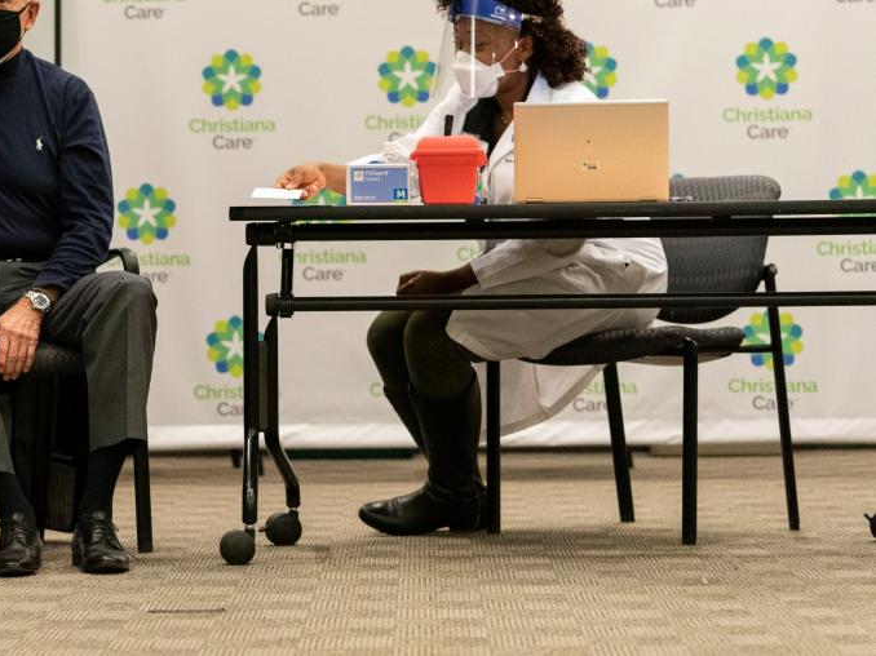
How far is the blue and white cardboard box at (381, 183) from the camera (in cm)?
708.6
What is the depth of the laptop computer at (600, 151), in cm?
686.3
